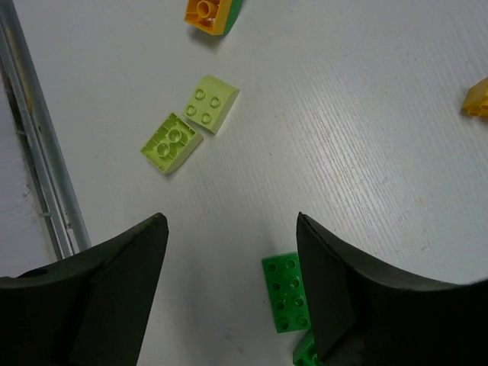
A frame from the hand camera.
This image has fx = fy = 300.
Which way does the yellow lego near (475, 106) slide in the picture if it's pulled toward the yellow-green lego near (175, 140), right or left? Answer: left
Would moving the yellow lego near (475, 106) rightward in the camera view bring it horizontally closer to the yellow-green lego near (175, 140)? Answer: no
